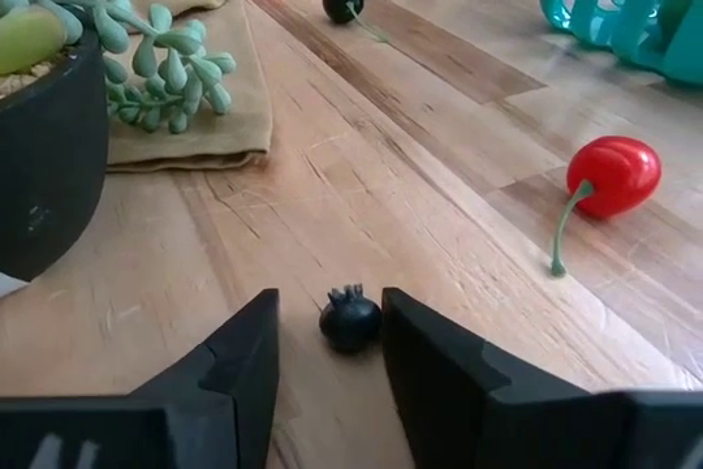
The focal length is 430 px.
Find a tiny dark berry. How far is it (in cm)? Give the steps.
Position in the image: (349, 319)
Opposite edges: (333, 288), (366, 348)
Apparent size = √((366 - 333)² + (348 - 288)²) = 68 px
Real size ≈ 1.6 cm
Depth = focal length · real size / apparent size = 430 · 1.6 / 68 = 10.1 cm
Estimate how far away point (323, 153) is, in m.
0.164
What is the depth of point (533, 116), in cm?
18.4
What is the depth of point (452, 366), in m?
0.067
